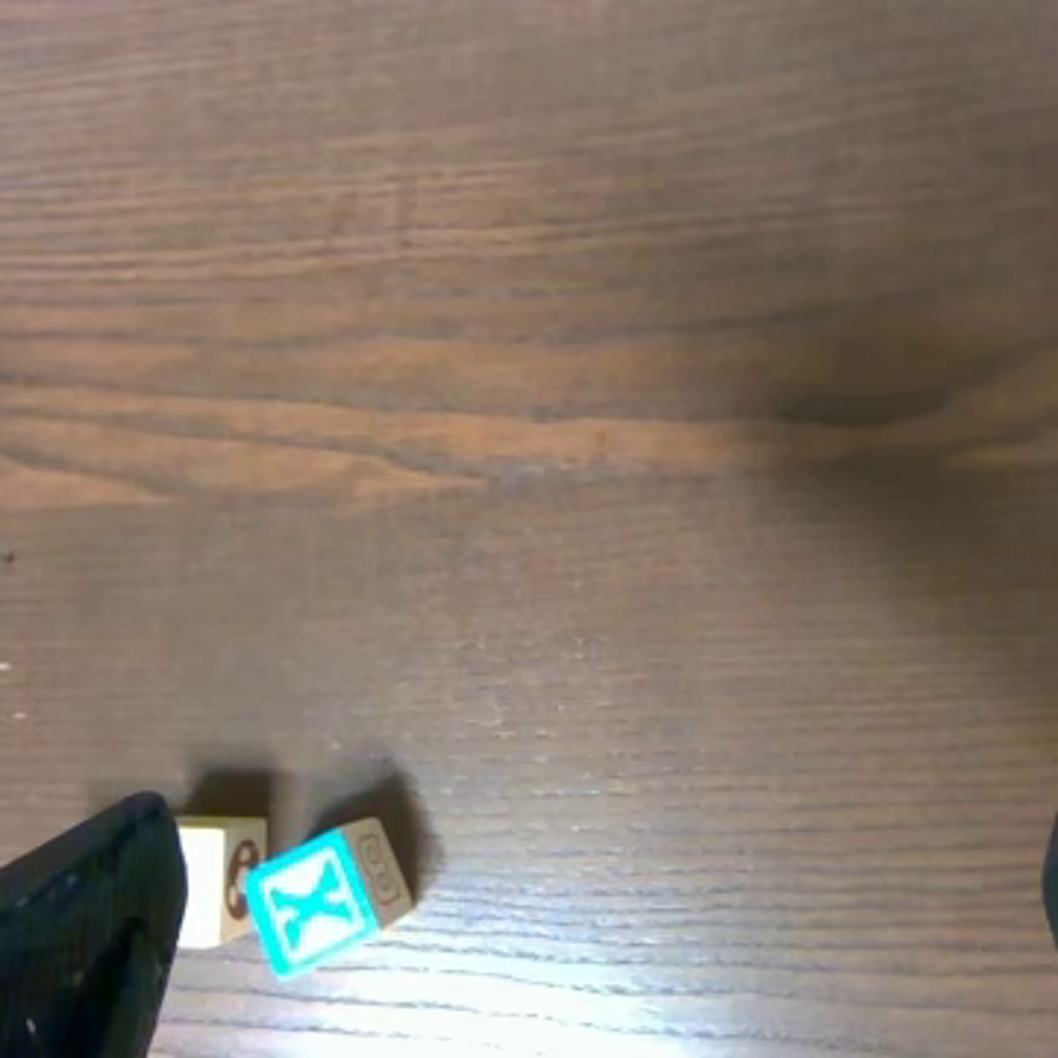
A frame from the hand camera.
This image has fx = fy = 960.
With the wrist camera held in place, toward which side should the paw-print block at column 327, row 894 be moved to centre it horizontally in the image?
Right

Hey, can you tell me if the paw-print block at column 327, row 894 is narrower than 2 centimeters? Yes or no?
No

